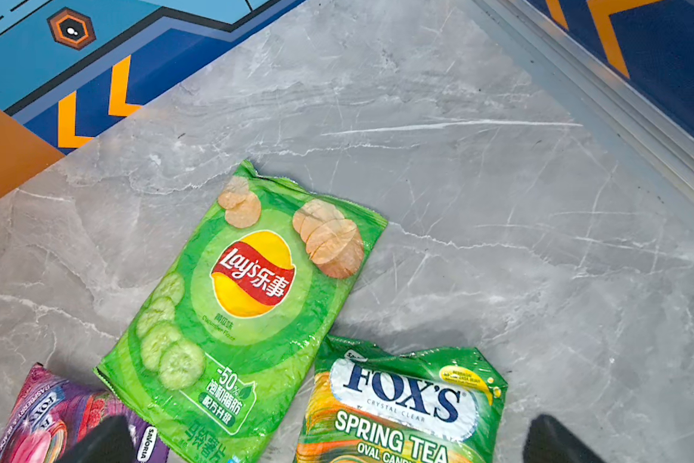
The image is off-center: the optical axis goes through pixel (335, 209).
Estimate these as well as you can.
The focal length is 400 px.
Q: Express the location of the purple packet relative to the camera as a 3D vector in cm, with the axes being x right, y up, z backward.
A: (-22.9, -16.2, -34.5)
